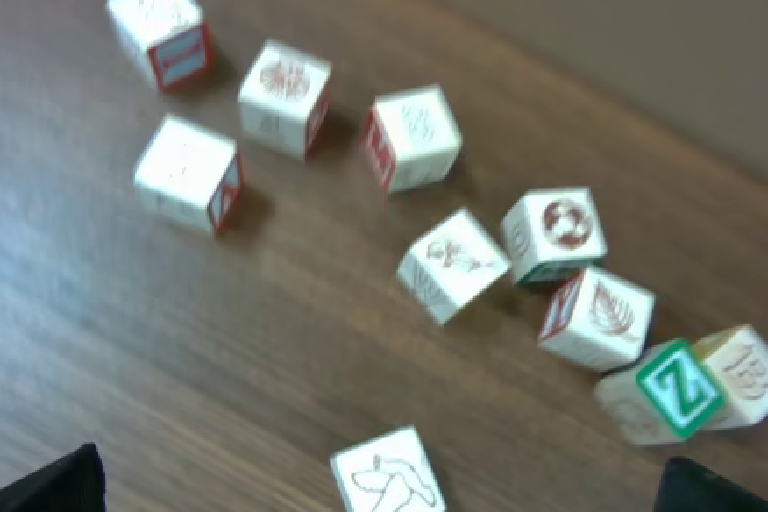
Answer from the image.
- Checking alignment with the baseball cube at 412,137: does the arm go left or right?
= right
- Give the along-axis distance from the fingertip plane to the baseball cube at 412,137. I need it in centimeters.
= 17.2
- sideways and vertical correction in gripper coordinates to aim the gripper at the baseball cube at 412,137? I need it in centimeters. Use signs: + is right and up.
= [1.2, 2.4]
